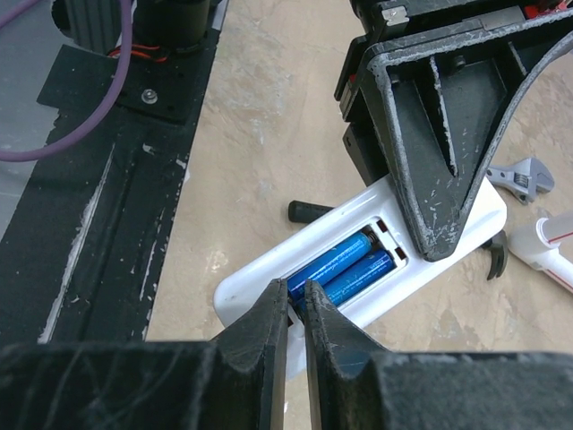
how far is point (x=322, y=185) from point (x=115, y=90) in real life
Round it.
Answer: 19 centimeters
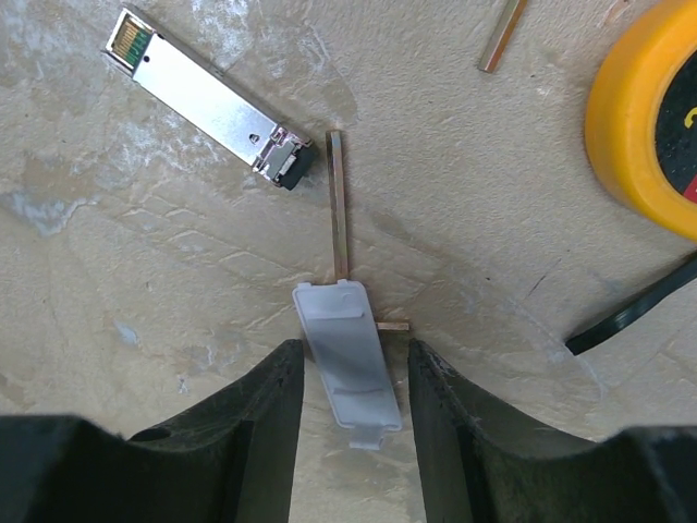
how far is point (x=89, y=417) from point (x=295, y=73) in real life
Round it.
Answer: 15 centimeters
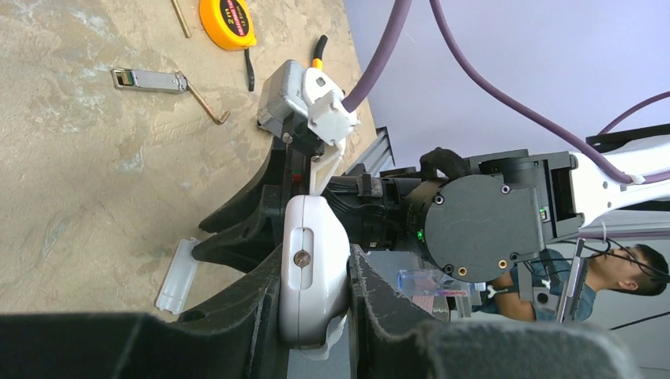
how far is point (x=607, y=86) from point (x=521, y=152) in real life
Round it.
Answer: 53 centimeters
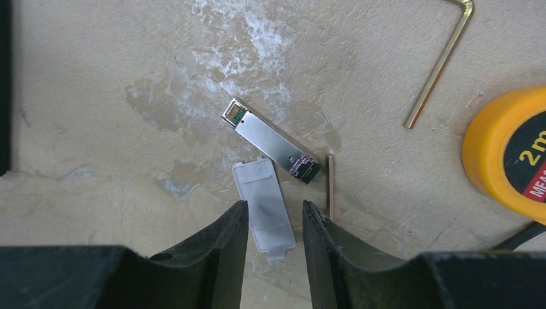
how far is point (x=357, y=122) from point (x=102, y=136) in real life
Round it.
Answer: 15 centimeters
